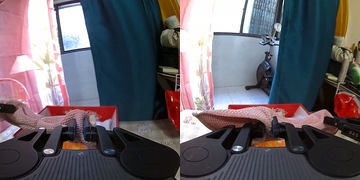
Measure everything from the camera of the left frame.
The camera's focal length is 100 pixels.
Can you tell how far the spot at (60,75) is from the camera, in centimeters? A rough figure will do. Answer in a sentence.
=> The estimated depth of the spot at (60,75) from the camera is 105 centimeters.
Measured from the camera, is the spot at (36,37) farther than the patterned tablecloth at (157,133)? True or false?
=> true
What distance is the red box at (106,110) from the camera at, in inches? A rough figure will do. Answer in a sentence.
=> The red box at (106,110) appears at a camera distance of 15 inches.
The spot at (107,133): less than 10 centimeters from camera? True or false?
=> true
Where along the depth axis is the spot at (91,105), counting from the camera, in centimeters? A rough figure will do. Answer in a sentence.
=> The distance from the camera to the spot at (91,105) is 189 centimeters.
